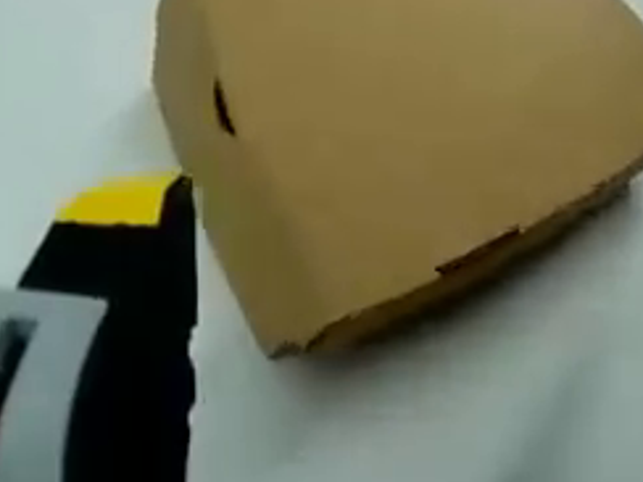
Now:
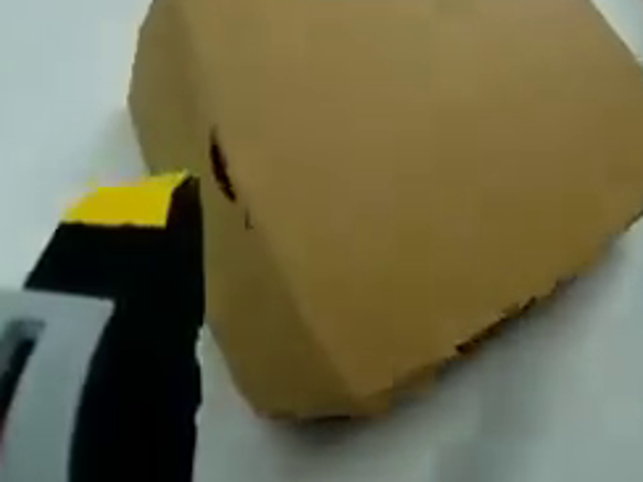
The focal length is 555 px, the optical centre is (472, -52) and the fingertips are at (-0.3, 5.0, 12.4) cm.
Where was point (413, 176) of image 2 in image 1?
[409, 117]
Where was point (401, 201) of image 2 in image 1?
[397, 138]
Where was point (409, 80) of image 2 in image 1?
[404, 35]
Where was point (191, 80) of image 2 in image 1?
[204, 47]
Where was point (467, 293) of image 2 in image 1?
[458, 215]
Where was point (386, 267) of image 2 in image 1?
[378, 191]
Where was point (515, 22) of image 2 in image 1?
out of view
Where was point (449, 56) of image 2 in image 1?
[450, 18]
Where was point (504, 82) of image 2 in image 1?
[499, 37]
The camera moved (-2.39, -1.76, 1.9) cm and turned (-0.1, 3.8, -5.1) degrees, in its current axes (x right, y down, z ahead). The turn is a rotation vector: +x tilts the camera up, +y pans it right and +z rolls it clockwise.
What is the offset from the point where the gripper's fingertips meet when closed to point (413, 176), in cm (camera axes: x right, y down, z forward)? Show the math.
Same point in image 1: (409, 117)
Lens distortion: too large to triangulate
Depth by eye ~ 18.0 cm
Right of the camera ~ -2.0 cm
Down from the camera ~ 7.9 cm
From the fingertips = (right, down, depth) - fingertips = (-2.0, 7.9, 18.0) - (-0.3, 5.0, 12.4) = (-1.7, 2.9, 5.6) cm
Between the fingers? no
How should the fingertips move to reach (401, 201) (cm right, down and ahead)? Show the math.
Same point in image 1: (397, 138)
Lens distortion: too large to triangulate
Depth by eye ~ 16.8 cm
Right of the camera ~ -2.3 cm
Down from the camera ~ 8.3 cm
From the fingertips = (right, down, depth) - fingertips = (-2.3, 8.3, 16.8) - (-0.3, 5.0, 12.4) = (-2.0, 3.3, 4.4) cm
Between the fingers? no
